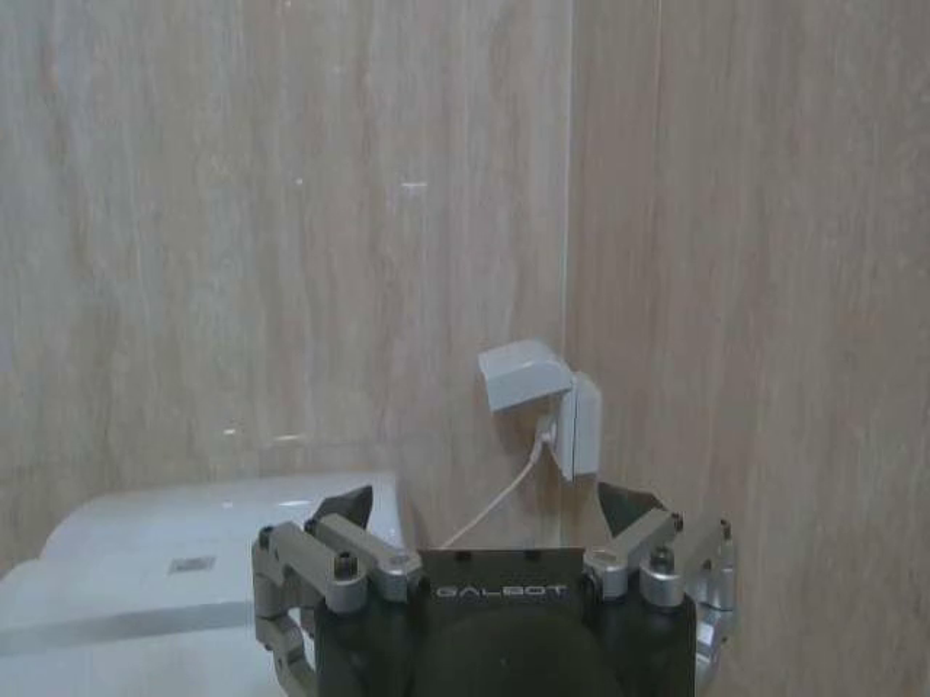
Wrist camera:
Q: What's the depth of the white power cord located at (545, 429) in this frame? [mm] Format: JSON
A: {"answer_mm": 659}
